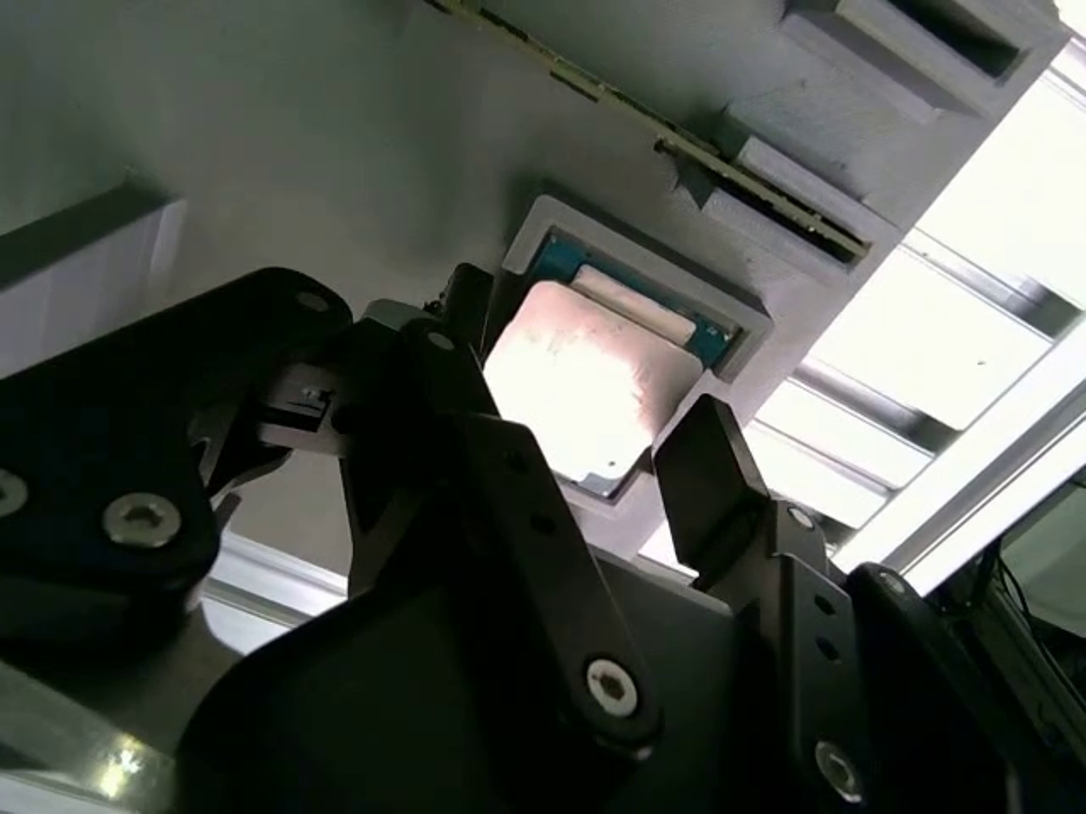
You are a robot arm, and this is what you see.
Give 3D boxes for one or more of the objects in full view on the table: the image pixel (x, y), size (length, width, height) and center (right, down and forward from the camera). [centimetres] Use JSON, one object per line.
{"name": "gray plastic block", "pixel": [745, 150], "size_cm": [5.0, 1.5, 2.9], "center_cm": [5.1, -3.9, 13.3]}

